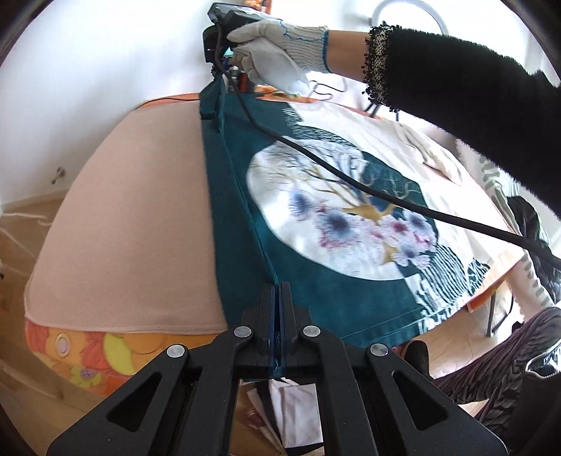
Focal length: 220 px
What's the straight distance from the teal shirt @ 309,270 over to the spot at 316,329?
A: 0.50 metres
B: 0.11 metres
C: 0.23 metres
B
Say the depth of the spot at 219,217.
A: 0.12 metres
B: 0.21 metres
C: 0.37 metres
D: 0.67 metres
B
Tell me the distance between the camera and the teal shirt @ 309,270.
A: 1.33 metres
B: 0.69 metres
C: 0.36 metres
D: 0.19 metres
D
Tell me if the spot at 267,50 is beyond 0.1 metres from the camera.
A: Yes
B: No
A
How far away does the pink blanket @ 133,224 sit from the point where this was shot?
A: 0.27 metres
B: 0.19 metres
C: 0.38 metres
D: 0.54 metres
B
Tell me how far into the scene the spot at 349,319 sits, measured from the camera.
A: 0.26 metres
B: 0.16 metres
B
the depth at the spot at 260,148?
A: 0.10 metres
B: 0.17 metres
C: 0.30 metres
D: 0.06 metres
C
